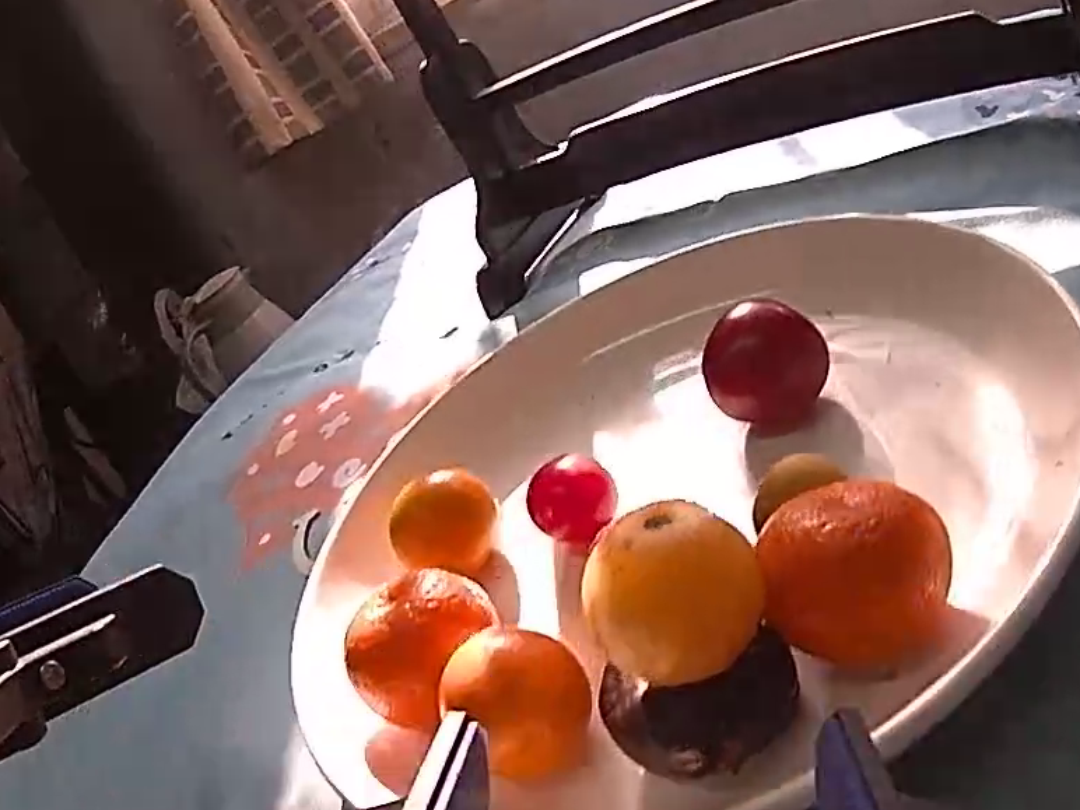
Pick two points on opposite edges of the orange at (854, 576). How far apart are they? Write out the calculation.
Physical span ≈ 4.1 cm
Edge pixels: (854, 480), (854, 669)
Span in the image = 669 - 480 = 189 px
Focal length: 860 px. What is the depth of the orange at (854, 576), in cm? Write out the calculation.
Depth = focal length * physical span / span in the image = 860 * 4.1 / 189 = 18.7 cm
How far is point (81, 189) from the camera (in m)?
1.266
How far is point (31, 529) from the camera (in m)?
1.686
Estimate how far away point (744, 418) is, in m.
0.273
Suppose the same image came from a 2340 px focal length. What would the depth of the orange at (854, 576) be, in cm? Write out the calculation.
Depth = focal length * physical span / span in the image = 2340 * 4.1 / 189 = 50.8 cm
